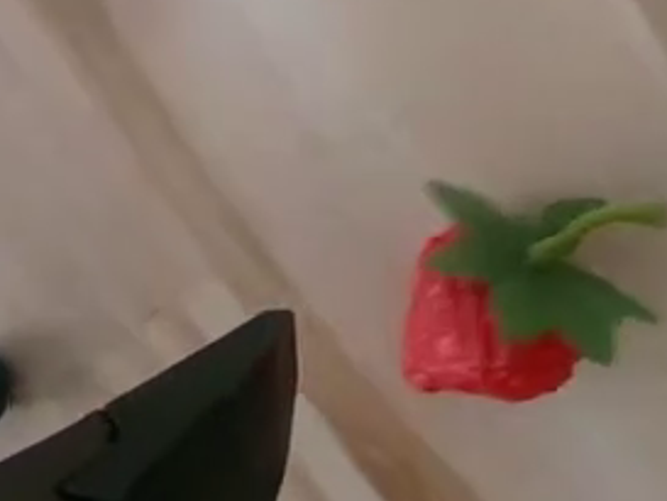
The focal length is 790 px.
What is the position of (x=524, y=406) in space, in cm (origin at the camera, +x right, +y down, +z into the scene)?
(3.7, 3.0, 15.1)

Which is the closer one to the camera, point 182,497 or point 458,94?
point 182,497

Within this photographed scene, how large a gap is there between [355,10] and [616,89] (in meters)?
0.051

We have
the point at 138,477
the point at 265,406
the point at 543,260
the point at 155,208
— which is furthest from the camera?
the point at 155,208

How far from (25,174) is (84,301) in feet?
0.086

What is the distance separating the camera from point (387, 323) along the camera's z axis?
0.499ft

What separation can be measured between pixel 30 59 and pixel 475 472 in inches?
4.51

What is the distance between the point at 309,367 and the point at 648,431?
2.64 inches

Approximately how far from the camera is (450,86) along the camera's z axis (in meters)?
0.146

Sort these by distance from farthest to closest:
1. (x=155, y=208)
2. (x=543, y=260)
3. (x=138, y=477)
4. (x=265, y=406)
(x=155, y=208)
(x=543, y=260)
(x=265, y=406)
(x=138, y=477)

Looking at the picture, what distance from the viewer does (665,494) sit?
0.493 ft

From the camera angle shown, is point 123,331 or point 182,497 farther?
point 123,331

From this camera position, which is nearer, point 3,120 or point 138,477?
point 138,477

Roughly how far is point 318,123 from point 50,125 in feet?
0.164

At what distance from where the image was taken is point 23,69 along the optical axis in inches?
6.08

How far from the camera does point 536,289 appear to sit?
0.423 ft

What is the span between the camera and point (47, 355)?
0.160 metres

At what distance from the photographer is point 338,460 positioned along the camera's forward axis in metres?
0.156

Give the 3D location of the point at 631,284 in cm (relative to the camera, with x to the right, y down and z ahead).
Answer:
(5.7, 0.7, 14.6)

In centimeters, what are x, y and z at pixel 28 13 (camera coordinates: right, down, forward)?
(-5.6, -4.4, 15.3)

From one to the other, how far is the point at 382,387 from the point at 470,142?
50 mm

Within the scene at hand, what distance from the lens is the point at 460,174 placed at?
0.484 feet

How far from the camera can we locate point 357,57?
0.483ft
